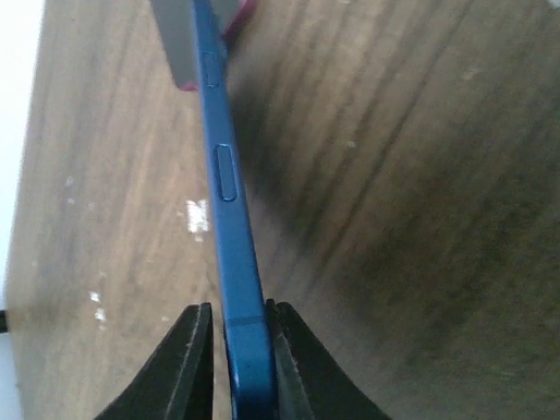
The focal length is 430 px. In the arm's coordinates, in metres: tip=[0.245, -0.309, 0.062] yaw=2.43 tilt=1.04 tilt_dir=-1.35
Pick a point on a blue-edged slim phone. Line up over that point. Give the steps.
Blue-edged slim phone: at (227, 191)
Spot straight below the gripper: (386, 299)
Offset right in the image ~ 0.002 m
Offset up in the image ~ 0.030 m
Image right, in the arm's axes = (cos(yaw), sin(yaw)) = (cos(2.43), sin(2.43)) = (-0.757, 0.653)
Image up, in the arm's axes = (-sin(yaw), cos(yaw)) = (-0.653, -0.757)
Move = offset right * image right + offset up * image up = 0.002 * (-0.757, 0.653) + 0.030 * (-0.653, -0.757) = (-0.021, -0.021) m
Target = tip + move = (0.245, -0.309) + (-0.021, -0.021) = (0.224, -0.330) m
Distance to move = sqrt((-0.021)**2 + (-0.021)**2) = 0.030 m
Lined up to begin with (within 0.02 m)? 0.030 >= 0.02, so no
